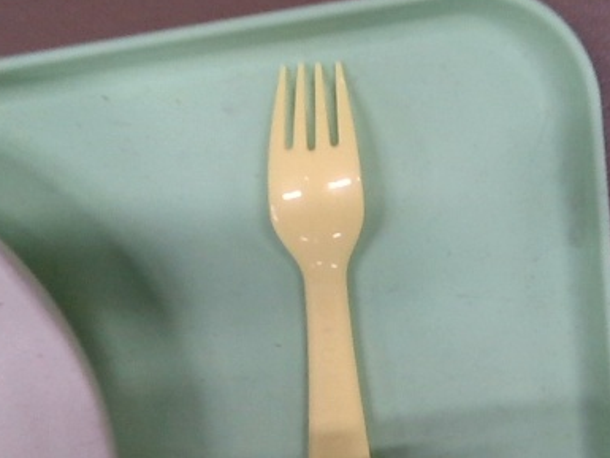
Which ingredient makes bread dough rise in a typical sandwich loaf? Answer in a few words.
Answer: Yeast, usually baker's yeast
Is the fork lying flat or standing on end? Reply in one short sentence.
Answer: The fork is lying flat on the tray.
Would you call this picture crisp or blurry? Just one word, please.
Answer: Blurry
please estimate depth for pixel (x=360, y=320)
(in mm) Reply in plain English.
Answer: About 179 mm from the camera.
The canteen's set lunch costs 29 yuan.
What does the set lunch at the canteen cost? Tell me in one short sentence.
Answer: The set lunch costs 29 yuan.
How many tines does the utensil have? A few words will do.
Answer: Four tines
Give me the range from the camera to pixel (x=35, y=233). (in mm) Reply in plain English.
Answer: It's roughly 195 mm from the lens.
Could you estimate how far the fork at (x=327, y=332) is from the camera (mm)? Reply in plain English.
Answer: I'd estimate 175 mm.
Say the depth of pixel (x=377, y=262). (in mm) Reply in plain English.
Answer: Close to 177 mm.
